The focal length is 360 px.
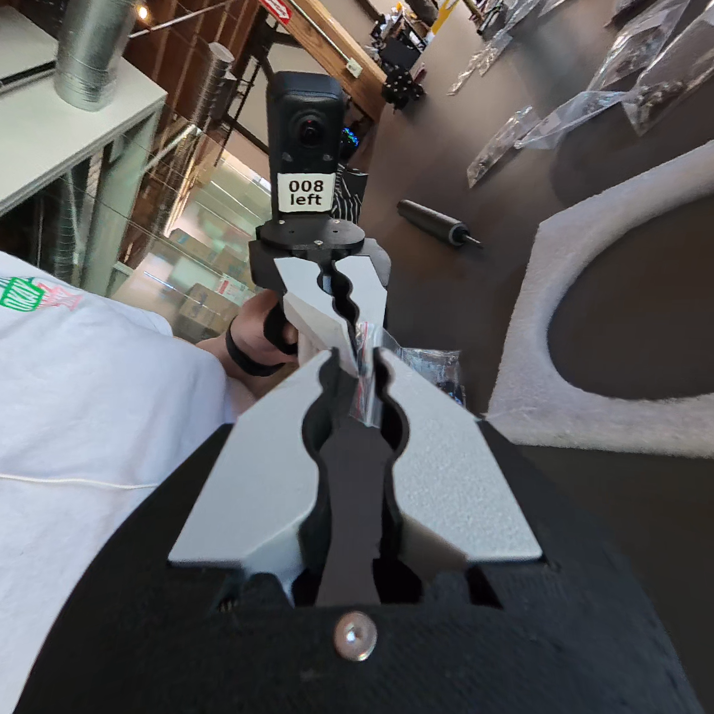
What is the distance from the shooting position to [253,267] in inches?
8.78

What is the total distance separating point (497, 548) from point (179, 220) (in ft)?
14.623

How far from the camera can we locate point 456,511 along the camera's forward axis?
0.229 feet

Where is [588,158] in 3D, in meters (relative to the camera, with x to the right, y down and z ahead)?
(0.127, -0.108, 0.206)

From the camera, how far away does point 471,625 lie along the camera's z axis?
0.159 feet

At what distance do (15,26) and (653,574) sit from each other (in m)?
4.798

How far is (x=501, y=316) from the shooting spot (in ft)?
0.652

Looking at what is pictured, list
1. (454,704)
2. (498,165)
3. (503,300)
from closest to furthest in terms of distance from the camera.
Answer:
1. (454,704)
2. (503,300)
3. (498,165)

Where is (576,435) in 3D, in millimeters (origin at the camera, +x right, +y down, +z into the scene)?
(73, 26, 119)

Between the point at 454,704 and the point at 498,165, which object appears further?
the point at 498,165

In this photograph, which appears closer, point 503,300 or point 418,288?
point 503,300

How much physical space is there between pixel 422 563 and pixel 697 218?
16.2cm

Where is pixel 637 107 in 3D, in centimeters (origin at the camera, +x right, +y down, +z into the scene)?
(14.1, -12.4, 19.0)

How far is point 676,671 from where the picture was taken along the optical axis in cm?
4.6

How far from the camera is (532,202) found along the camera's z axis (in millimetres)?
228

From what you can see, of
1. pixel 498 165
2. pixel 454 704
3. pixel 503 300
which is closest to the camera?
pixel 454 704

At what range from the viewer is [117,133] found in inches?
129.58

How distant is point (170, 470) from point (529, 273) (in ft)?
0.776

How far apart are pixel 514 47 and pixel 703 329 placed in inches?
16.42

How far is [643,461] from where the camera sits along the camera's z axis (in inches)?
4.32

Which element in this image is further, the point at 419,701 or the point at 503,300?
the point at 503,300

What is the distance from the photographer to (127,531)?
6.7 cm
